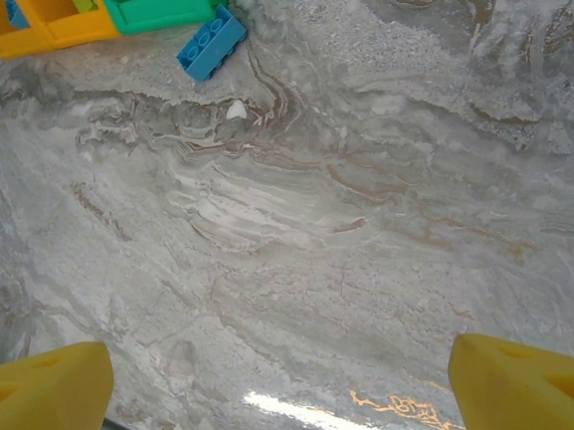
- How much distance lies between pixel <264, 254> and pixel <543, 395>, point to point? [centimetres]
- 25.4 centimetres
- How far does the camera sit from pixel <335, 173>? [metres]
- 0.295 metres
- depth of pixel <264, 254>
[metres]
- 0.311 metres
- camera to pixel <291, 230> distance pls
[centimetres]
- 30.4 centimetres
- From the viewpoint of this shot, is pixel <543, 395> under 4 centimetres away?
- no
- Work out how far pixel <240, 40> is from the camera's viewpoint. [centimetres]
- 35.1 centimetres
